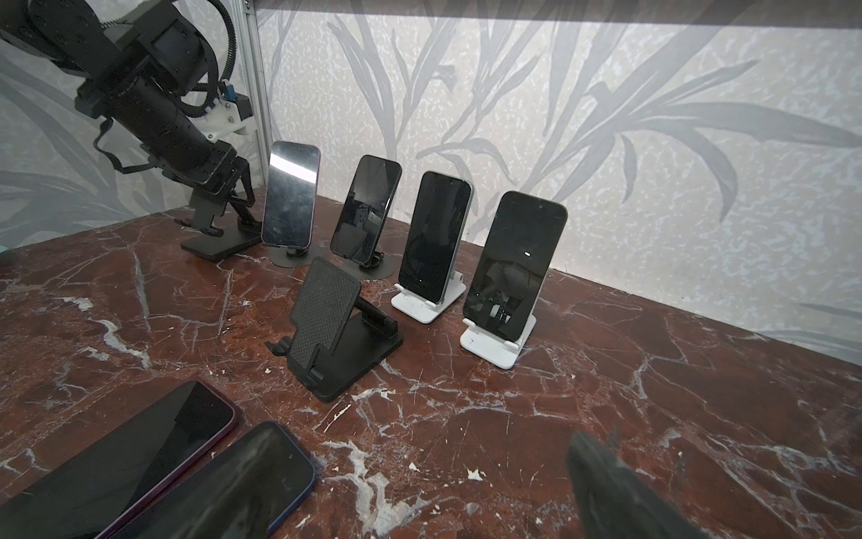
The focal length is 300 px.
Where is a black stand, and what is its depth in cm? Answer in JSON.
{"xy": [327, 339], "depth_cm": 26.8}
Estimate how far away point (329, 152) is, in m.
0.747
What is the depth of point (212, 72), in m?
0.375
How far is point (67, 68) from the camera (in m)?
0.275
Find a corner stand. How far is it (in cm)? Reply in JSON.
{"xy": [411, 304], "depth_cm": 41.3}
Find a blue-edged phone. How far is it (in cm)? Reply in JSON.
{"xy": [238, 498], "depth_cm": 7.4}
